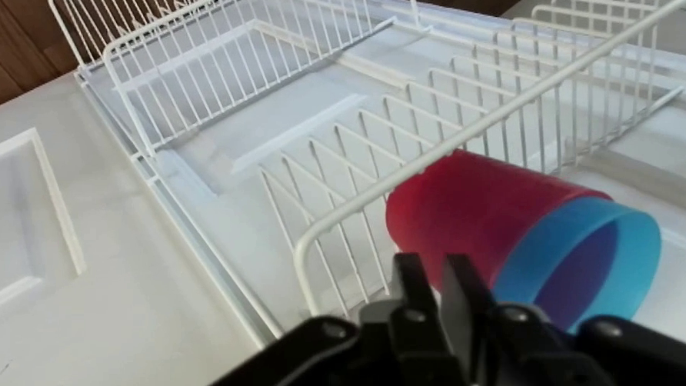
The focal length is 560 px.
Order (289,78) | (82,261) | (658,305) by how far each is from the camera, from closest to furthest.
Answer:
(658,305) → (82,261) → (289,78)

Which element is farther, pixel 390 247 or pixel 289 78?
pixel 289 78

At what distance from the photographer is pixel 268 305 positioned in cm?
33.0

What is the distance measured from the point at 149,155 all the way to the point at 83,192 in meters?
0.07

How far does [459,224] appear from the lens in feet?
0.71

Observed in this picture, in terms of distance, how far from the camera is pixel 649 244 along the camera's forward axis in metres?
0.22

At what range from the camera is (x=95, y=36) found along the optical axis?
882 millimetres

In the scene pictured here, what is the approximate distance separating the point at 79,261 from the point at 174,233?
0.08 meters

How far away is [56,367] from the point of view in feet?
1.13

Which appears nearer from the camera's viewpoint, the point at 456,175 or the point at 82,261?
the point at 456,175

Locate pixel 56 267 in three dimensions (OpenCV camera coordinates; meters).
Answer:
(-0.226, 0.059, 0.438)

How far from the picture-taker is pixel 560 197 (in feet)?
0.66

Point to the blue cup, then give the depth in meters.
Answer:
(634,256), 0.220 meters

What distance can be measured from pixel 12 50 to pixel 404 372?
0.93 meters

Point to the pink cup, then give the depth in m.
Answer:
(476,206), 0.216 m

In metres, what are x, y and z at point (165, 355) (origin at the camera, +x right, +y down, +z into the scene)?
(-0.104, 0.095, 0.323)

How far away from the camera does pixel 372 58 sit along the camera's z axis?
1.871 feet

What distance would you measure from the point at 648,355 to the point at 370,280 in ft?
0.71

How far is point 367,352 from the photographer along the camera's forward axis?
0.12 m
